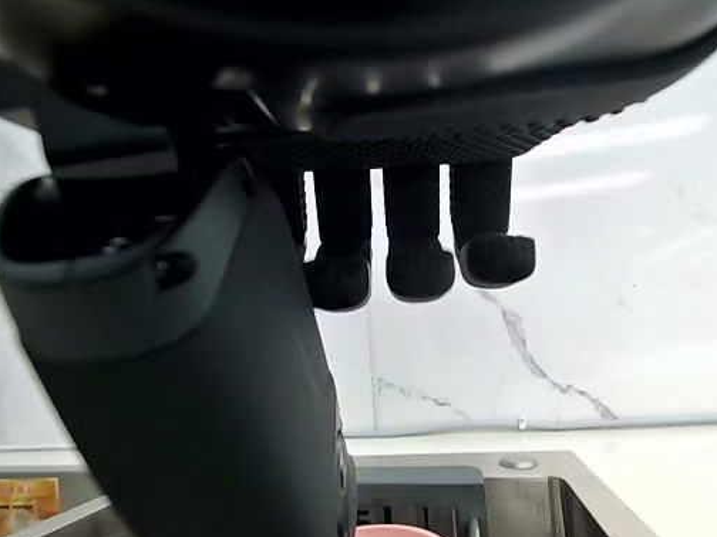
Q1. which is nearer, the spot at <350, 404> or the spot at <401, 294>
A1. the spot at <401, 294>

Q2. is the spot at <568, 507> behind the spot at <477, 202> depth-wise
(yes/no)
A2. yes

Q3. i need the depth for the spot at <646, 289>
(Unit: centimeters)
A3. 41.4 cm

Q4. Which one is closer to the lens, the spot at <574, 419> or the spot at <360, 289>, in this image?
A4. the spot at <360, 289>

